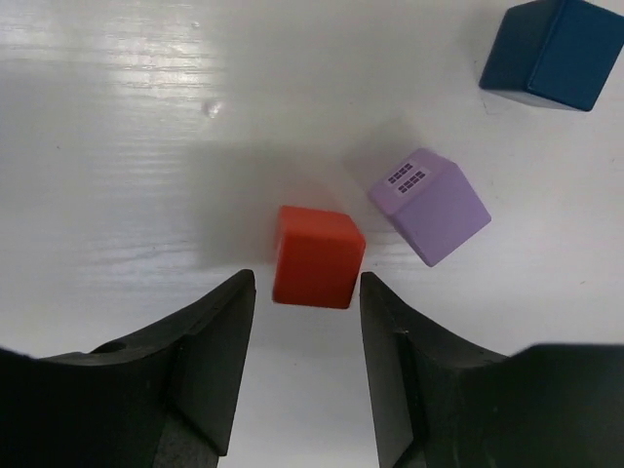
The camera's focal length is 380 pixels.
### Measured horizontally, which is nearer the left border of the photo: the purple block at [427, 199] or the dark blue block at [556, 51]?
the purple block

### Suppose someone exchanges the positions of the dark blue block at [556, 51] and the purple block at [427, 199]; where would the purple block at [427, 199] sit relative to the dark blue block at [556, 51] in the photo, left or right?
right

